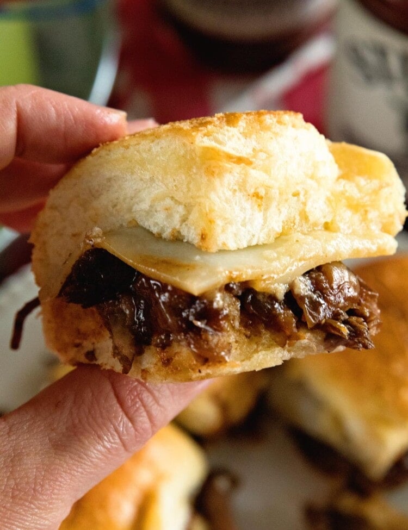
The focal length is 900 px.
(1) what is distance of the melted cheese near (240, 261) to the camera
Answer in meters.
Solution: 0.170m
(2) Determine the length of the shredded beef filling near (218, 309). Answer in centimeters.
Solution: 6.1cm
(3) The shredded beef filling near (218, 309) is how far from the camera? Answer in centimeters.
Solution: 16.8cm
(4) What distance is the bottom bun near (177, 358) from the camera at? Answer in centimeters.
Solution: 16.9cm
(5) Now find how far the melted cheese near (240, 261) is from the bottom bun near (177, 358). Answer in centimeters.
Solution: 2.2cm
